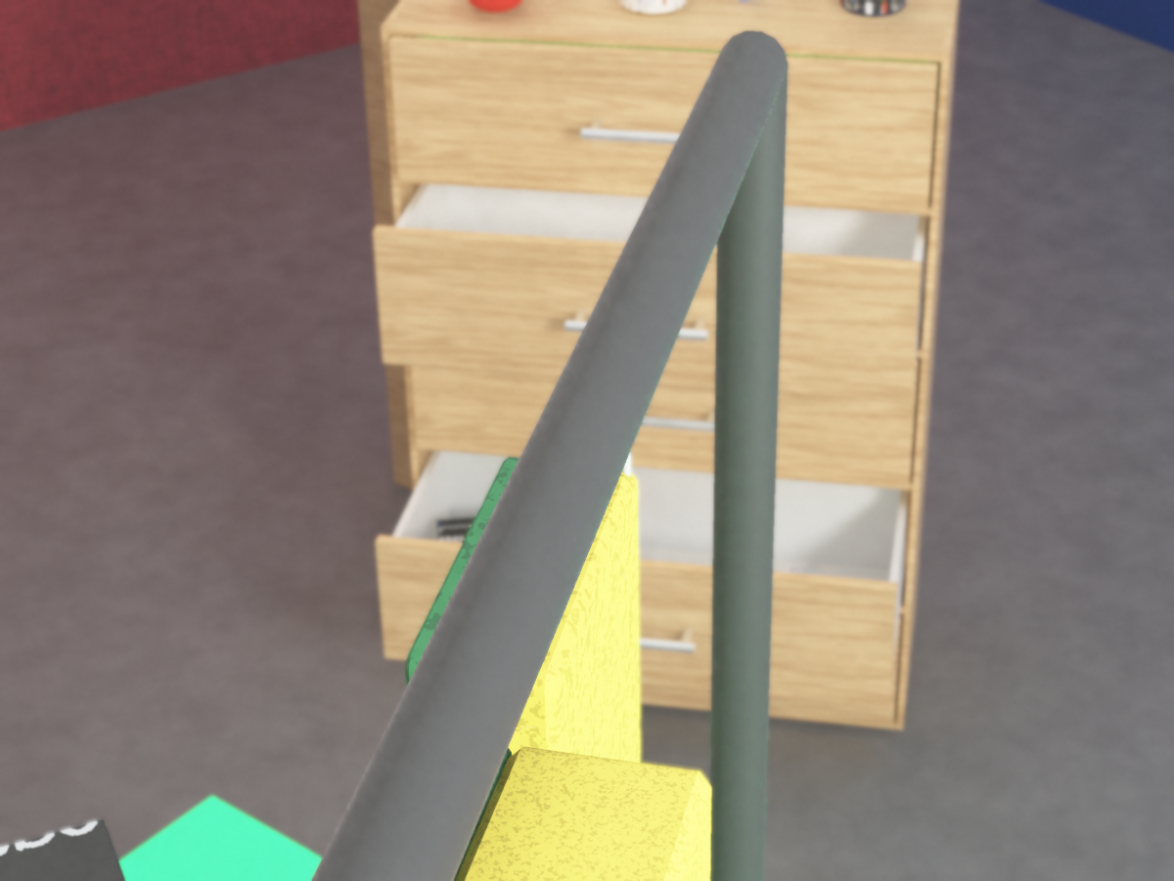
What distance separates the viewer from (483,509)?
1.410 ft

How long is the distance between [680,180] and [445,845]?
0.696 ft

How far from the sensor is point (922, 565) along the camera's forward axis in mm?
2762

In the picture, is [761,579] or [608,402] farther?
[761,579]

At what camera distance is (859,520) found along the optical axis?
2429 millimetres

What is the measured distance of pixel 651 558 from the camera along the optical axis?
2.483 meters

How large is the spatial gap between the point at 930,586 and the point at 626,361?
236.0 centimetres

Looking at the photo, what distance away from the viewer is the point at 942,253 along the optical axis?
11.576ft

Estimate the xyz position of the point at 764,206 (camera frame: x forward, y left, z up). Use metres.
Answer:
(0.568, -0.046, 0.061)

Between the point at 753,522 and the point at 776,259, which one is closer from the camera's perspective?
the point at 776,259

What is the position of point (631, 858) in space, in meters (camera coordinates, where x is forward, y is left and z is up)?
(0.318, -0.006, -0.061)

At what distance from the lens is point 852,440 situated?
7.501 feet

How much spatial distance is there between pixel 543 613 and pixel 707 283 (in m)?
1.783

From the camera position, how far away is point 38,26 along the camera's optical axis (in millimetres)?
3997

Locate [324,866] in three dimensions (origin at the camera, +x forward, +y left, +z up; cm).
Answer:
(29.0, 3.5, -5.7)

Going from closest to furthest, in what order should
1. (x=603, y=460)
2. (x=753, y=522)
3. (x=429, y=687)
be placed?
(x=429, y=687) < (x=603, y=460) < (x=753, y=522)

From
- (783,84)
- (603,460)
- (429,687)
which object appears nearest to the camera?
(429,687)

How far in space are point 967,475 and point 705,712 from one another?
630mm

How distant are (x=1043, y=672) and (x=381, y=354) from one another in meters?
1.168

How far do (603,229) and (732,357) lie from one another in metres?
1.807

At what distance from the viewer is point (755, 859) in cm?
68.3

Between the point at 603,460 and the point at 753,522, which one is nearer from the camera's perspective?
the point at 603,460

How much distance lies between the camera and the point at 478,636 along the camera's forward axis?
331 millimetres
